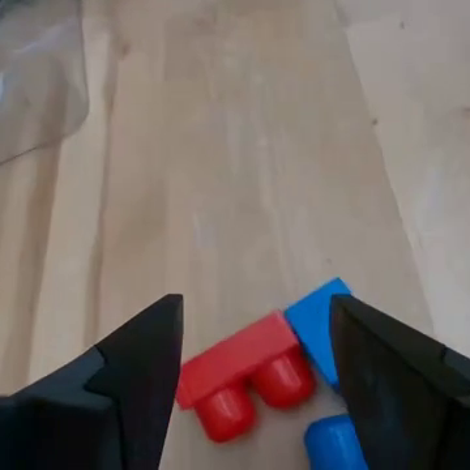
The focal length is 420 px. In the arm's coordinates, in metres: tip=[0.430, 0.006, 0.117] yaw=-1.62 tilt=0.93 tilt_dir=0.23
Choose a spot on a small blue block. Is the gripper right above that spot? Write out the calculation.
Small blue block: pixel (308, 313)
Spot straight below the gripper: (318, 381)
Error right in the picture ~ 0.001 m
Error up in the picture ~ 0.027 m
Picture right, in the arm's axes = (cos(yaw), sin(yaw)) = (cos(-1.62), sin(-1.62)) = (-0.049, -0.999)
Picture up, in the arm's axes = (-sin(yaw), cos(yaw)) = (0.999, -0.049)
Move = error right * picture right + error up * picture up = 0.001 * (-0.049, -0.999) + 0.027 * (0.999, -0.049) = (0.027, -0.002) m
Target = tip + move = (0.430, 0.006) + (0.027, -0.002) = (0.457, 0.004) m
Distance to move = sqrt(0.027**2 + (-0.002)**2) = 0.027 m
Lined up (within 0.02 m)? 0.027 >= 0.02, so no
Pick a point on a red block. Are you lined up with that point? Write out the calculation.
Red block: pixel (256, 358)
Spot straight below the gripper: (318, 381)
Error right in the picture ~ -0.026 m
Error up in the picture ~ 0.010 m
Picture right, in the arm's axes = (cos(yaw), sin(yaw)) = (cos(-1.62), sin(-1.62)) = (-0.049, -0.999)
Picture up, in the arm's axes = (-sin(yaw), cos(yaw)) = (0.999, -0.049)
Move = error right * picture right + error up * picture up = -0.026 * (-0.049, -0.999) + 0.010 * (0.999, -0.049) = (0.011, 0.025) m
Target = tip + move = (0.430, 0.006) + (0.011, 0.025) = (0.441, 0.031) m
Distance to move = sqrt(0.011**2 + 0.025**2) = 0.027 m
Lined up (within 0.02 m)? 0.027 >= 0.02, so no
